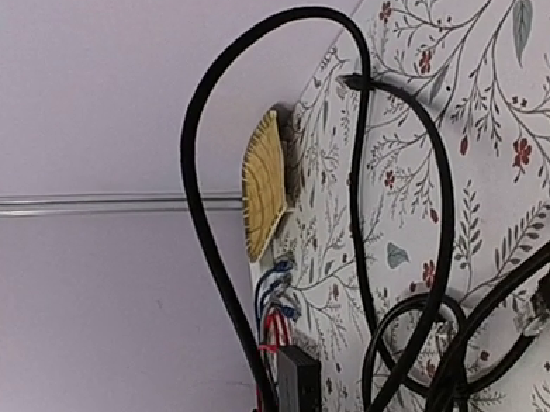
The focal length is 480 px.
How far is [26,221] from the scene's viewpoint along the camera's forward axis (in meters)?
0.863

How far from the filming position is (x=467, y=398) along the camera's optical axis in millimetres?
232

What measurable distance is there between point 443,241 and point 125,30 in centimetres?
33.3

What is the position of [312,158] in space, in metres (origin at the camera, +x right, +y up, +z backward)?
(0.041, 0.052, -0.515)

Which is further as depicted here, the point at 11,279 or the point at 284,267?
the point at 11,279

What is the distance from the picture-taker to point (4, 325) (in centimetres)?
80.6

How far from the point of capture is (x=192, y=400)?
85.7 cm

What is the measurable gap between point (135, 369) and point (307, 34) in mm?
690

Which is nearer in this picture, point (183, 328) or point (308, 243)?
point (308, 243)

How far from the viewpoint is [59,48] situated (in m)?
0.421

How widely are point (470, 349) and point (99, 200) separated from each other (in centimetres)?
80.6

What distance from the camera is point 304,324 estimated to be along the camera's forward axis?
55.2 cm

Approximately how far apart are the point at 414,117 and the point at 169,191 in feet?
2.257

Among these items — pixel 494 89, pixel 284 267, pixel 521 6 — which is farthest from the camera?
pixel 284 267

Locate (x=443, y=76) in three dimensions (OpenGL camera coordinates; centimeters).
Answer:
(9.8, 7.7, -26.3)

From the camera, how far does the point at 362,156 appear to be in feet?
1.251

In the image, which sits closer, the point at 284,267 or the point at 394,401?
the point at 394,401

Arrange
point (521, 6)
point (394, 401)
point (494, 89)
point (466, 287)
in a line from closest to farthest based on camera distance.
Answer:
point (521, 6), point (494, 89), point (466, 287), point (394, 401)

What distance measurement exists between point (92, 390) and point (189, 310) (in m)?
0.248

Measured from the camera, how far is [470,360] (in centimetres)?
23.7

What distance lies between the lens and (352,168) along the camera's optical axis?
37.7 centimetres

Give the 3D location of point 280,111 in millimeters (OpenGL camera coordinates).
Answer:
(6, 118, -596)

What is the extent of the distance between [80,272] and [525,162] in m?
0.841
